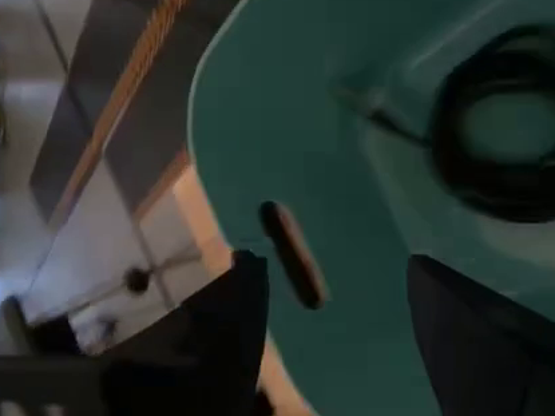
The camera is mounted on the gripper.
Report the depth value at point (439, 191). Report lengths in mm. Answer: Looks like 252 millimeters.
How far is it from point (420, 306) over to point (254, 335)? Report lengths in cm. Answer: Roughly 3.8 centimeters in a straight line.
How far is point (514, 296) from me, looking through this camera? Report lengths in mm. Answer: About 235 millimeters.
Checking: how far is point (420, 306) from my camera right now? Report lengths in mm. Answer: Roughly 95 millimeters.
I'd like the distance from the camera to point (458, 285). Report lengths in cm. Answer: About 8.4 centimeters from the camera.
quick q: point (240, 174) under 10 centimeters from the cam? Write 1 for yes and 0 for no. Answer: 0
